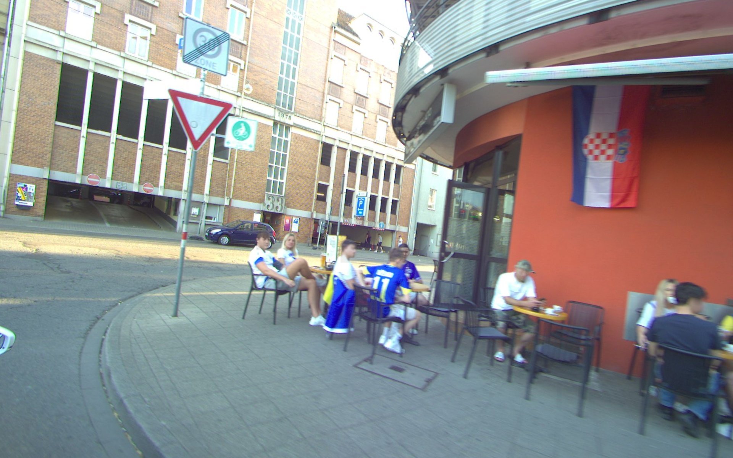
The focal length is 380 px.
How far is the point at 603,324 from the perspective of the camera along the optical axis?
4.72 meters

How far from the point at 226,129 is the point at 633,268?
18.6 feet

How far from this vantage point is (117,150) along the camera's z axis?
21.3 m

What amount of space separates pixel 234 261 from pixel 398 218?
76.9 ft

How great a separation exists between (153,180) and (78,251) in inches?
539

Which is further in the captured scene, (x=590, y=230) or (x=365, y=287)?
(x=590, y=230)

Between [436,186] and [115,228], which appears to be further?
[436,186]

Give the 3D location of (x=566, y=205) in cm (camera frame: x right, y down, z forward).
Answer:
(285, -48, 543)

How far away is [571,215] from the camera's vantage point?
5.36 metres

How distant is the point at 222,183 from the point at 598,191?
2391cm

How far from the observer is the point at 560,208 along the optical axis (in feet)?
18.0

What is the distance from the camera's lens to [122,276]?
7.96 meters

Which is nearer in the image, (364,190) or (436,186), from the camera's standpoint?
(364,190)

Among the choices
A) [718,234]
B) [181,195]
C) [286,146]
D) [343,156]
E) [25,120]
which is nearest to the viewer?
[718,234]

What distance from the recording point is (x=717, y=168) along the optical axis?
4553 mm

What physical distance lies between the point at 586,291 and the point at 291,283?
4051 millimetres

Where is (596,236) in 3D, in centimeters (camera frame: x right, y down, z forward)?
(310, -4, 512)

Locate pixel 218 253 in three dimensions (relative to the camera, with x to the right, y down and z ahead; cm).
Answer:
(-592, 53, 1492)

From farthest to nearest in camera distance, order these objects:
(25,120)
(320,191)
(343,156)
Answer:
(320,191) → (343,156) → (25,120)

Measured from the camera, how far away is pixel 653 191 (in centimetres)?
481

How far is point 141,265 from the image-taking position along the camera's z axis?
9604mm

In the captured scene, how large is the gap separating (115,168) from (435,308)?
73.9 ft

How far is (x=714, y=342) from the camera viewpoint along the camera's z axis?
9.95 ft
